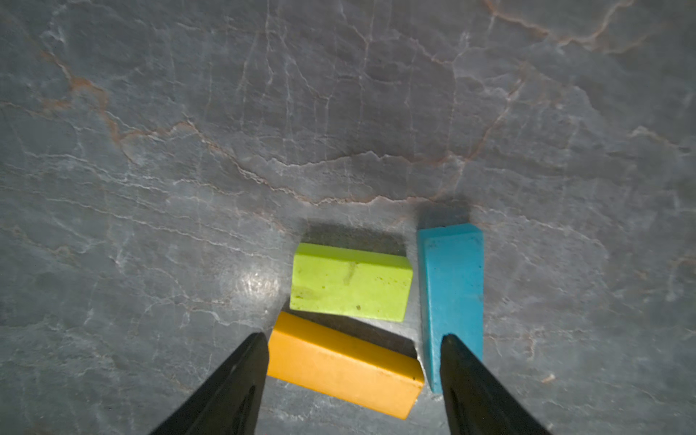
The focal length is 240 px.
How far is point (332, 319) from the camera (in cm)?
14.6
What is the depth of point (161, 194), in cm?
12.5
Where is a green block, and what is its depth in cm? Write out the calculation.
Pixel: (344, 281)
Edges: (292, 275), (409, 290)
Apparent span = √((409 - 292)² + (290 - 275)²) = 118 px
Physical span ≈ 6.0 cm
Distance from the camera = focal length × physical span / apparent span = 240 × 6.0 / 118 = 12.2 cm
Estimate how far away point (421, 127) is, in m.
0.120
